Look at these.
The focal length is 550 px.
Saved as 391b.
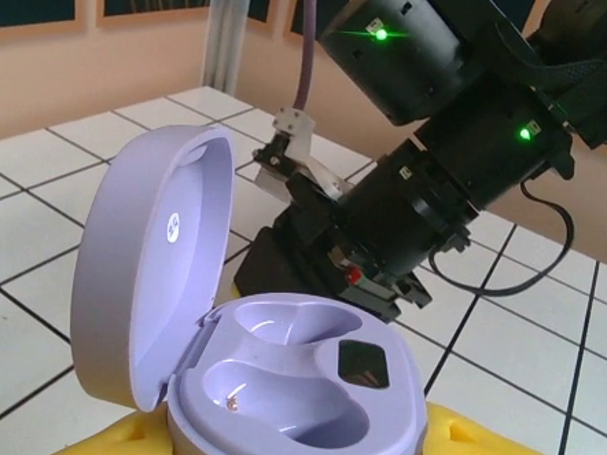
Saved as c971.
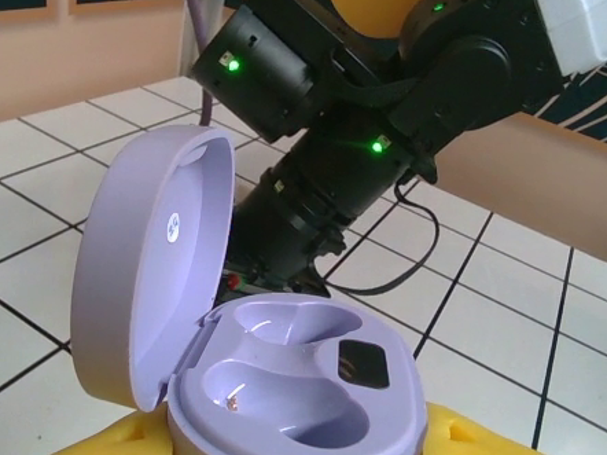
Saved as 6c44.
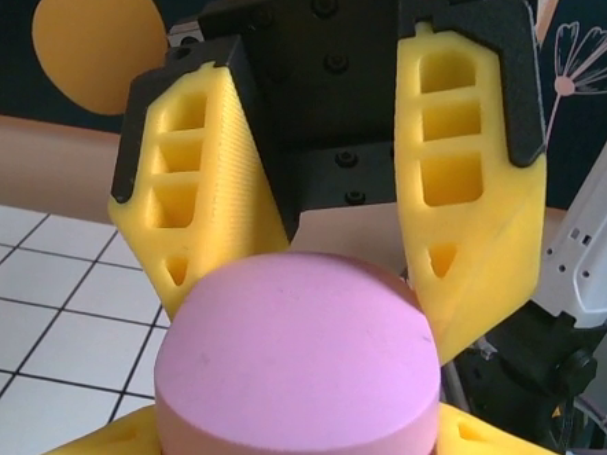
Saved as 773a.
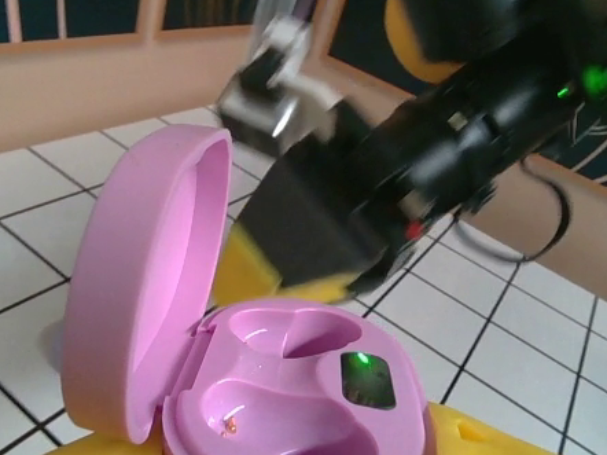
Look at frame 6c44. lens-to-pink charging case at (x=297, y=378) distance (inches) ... 3
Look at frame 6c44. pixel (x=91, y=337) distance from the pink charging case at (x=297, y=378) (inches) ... 21
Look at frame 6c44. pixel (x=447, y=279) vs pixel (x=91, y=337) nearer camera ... pixel (x=447, y=279)
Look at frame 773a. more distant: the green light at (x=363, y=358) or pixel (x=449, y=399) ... pixel (x=449, y=399)
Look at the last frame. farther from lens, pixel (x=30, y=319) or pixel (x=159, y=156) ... pixel (x=30, y=319)
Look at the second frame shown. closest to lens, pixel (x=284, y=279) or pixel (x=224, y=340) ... pixel (x=224, y=340)
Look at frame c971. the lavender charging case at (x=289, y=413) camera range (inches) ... 3
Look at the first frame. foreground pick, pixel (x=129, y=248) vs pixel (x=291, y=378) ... pixel (x=129, y=248)
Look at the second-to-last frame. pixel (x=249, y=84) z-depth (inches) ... 6
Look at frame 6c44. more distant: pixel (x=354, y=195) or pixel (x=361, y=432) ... pixel (x=354, y=195)
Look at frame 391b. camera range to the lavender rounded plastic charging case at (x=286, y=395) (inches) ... 3
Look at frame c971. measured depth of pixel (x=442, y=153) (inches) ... 30
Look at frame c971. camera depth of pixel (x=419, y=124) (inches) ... 10
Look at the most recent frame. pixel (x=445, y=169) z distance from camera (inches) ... 10
